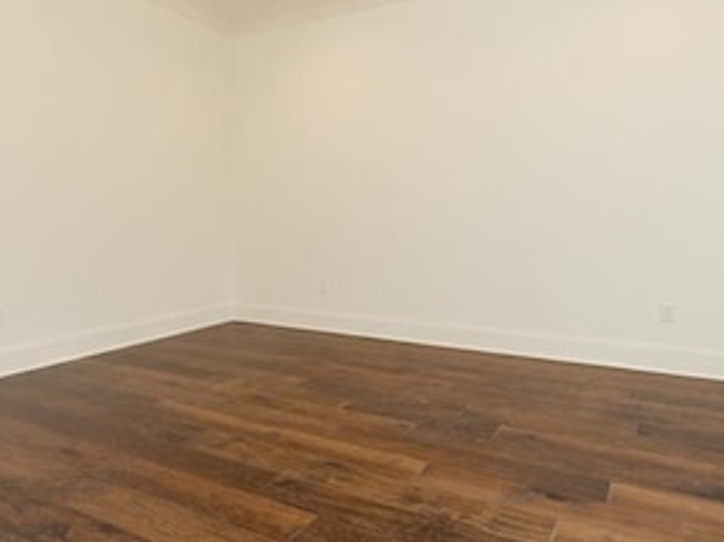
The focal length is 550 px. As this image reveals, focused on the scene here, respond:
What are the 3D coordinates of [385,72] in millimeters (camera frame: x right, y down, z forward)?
(189, -1645, 4413)

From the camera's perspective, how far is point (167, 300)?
4695 millimetres

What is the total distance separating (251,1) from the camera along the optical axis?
4.66 metres

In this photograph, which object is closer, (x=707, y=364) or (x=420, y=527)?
(x=420, y=527)

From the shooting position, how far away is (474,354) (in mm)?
4081

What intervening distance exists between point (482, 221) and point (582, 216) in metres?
0.70

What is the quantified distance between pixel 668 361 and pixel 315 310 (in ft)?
8.94

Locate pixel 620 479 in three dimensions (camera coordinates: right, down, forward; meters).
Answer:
(0.98, 0.77, 2.17)

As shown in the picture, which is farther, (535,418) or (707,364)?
(707,364)

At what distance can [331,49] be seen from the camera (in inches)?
182

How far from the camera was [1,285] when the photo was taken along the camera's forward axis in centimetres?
346

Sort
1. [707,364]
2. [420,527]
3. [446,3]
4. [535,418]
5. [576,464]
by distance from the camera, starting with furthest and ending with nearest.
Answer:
[446,3] → [707,364] → [535,418] → [576,464] → [420,527]

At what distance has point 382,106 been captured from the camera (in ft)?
14.6

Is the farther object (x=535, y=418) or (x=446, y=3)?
(x=446, y=3)

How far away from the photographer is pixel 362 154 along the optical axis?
15.1 ft

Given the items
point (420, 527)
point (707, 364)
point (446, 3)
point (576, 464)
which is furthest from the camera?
point (446, 3)

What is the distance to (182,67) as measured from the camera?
4645 millimetres

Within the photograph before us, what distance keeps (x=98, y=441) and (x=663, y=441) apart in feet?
8.22

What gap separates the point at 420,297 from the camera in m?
4.42

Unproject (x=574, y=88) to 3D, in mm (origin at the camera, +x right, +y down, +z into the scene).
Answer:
(1456, -1276, 3719)

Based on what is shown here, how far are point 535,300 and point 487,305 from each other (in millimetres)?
361

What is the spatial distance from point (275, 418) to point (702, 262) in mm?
2734

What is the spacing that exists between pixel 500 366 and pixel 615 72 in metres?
2.09
